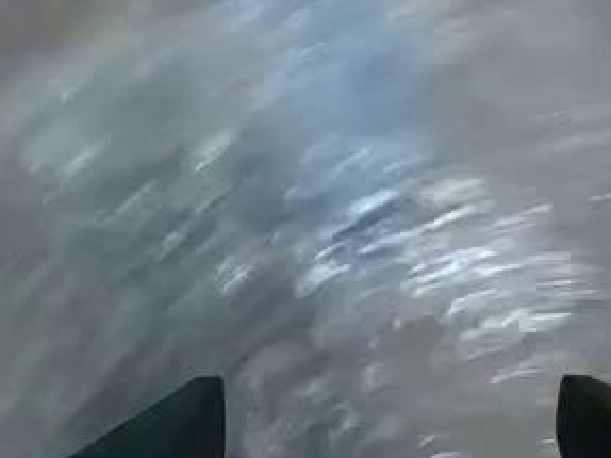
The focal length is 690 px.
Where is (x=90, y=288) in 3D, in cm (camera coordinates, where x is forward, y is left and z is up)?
(21.0, 6.5, -1.8)

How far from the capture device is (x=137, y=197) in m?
0.209

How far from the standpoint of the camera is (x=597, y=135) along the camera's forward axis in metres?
0.191

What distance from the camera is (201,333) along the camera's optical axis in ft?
0.671

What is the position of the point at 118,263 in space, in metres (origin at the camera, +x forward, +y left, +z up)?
(0.209, 0.056, -0.011)

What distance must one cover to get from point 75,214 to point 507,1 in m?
0.139

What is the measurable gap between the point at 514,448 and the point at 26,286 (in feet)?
0.501

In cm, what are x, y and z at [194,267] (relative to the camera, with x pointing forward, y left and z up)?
(20.6, 3.2, -1.2)

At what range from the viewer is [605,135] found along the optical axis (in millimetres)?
191

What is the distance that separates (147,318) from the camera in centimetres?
20.7

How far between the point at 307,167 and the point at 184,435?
0.421 feet

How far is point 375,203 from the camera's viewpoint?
199mm

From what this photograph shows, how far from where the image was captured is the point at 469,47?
7.78 inches

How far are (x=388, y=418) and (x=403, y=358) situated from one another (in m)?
0.018

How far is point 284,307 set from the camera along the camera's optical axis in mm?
201

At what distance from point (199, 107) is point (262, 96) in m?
0.019

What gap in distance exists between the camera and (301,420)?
19.9cm
